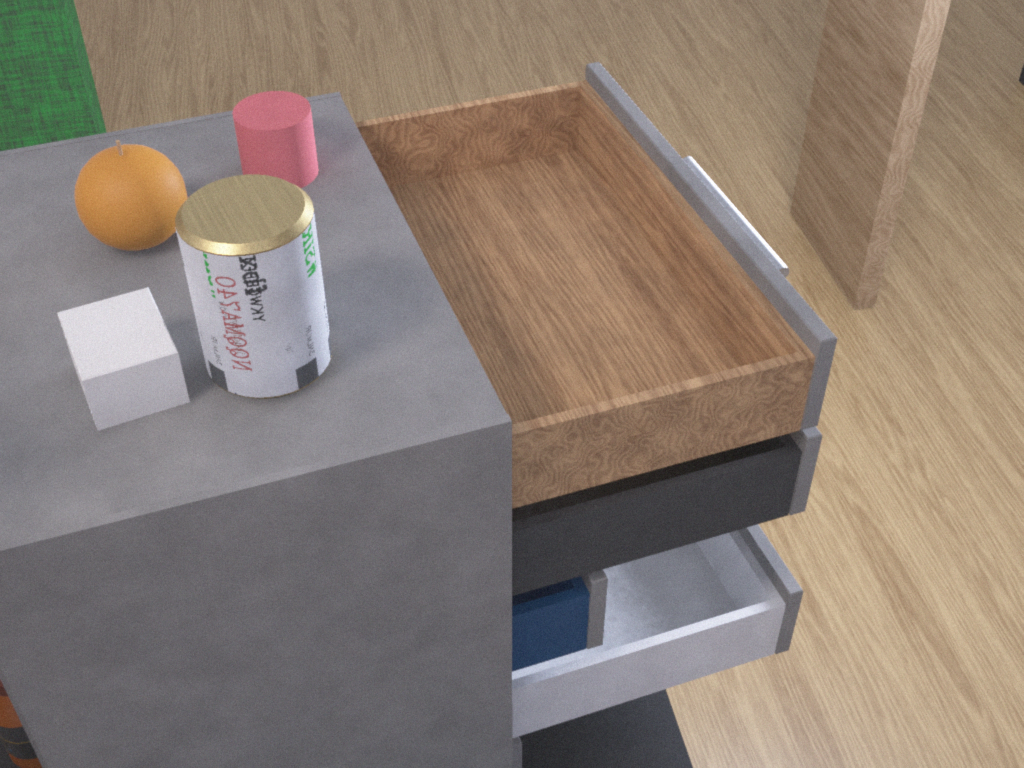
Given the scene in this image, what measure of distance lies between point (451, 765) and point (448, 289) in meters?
0.353

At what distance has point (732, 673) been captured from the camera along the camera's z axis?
6.212 ft

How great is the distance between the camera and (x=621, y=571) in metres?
1.067

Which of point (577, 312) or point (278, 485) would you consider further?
point (577, 312)

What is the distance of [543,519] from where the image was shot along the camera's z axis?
0.799 metres

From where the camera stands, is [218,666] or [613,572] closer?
[218,666]

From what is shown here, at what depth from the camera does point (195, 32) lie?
3.443m

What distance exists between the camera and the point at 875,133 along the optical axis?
233.4cm

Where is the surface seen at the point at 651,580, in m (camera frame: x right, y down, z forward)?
(0.118, 0.167, 1.060)

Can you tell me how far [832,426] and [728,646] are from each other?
138.6 cm

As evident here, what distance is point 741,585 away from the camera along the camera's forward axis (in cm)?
101.8

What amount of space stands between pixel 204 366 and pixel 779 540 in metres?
1.510

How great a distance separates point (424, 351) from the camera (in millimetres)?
754

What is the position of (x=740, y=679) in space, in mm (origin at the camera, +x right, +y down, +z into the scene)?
(345, 446, 1886)

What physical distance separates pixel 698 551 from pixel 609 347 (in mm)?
278

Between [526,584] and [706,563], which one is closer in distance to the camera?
[526,584]

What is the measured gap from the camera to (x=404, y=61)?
331.9 cm
